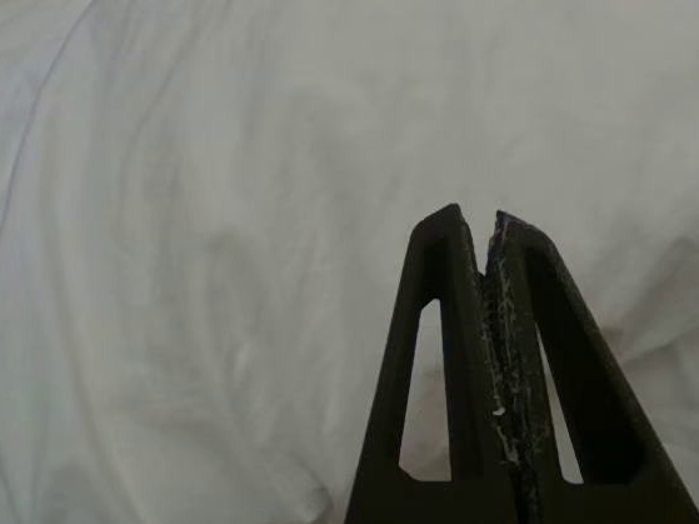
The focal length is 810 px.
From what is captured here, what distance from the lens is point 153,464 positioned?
282mm

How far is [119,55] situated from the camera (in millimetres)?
342

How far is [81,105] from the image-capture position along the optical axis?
336 millimetres

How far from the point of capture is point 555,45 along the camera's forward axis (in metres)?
0.304

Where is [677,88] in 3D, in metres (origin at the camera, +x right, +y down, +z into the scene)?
(0.124, -0.065, 0.295)

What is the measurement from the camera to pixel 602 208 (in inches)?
11.19

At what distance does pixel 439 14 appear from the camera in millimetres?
315

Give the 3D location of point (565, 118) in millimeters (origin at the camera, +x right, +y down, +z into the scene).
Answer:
(80, -53, 293)

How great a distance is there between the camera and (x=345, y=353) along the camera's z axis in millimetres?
288

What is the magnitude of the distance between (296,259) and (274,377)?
42 millimetres

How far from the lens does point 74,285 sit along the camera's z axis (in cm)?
30.0

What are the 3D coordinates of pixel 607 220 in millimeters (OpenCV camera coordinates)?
(93, -15, 284)

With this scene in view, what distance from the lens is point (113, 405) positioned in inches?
11.26

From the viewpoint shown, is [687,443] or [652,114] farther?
[687,443]

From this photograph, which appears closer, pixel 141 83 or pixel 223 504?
pixel 223 504

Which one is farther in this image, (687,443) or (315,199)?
(687,443)

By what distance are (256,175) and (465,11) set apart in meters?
0.104

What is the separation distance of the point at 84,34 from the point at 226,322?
0.151 metres

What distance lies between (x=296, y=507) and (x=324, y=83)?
15.5cm

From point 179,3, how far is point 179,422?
0.570ft

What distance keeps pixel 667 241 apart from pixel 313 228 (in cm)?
12.9
